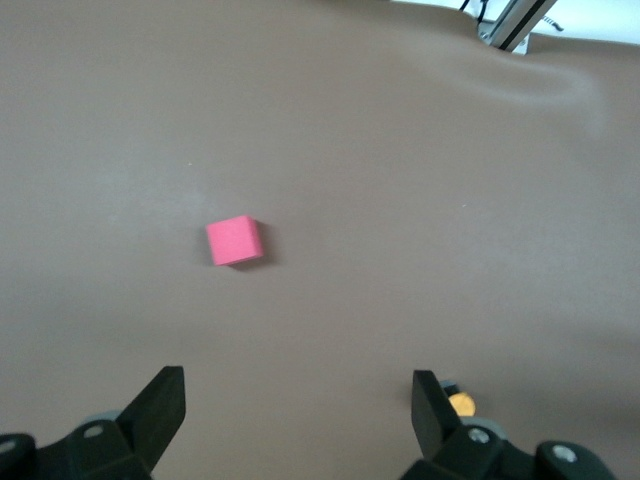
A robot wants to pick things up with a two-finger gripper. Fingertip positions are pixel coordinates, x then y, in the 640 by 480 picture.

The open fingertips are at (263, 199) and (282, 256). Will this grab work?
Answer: No

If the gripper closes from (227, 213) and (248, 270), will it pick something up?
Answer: Yes

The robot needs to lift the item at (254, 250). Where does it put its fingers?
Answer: [[232, 212], [239, 272]]

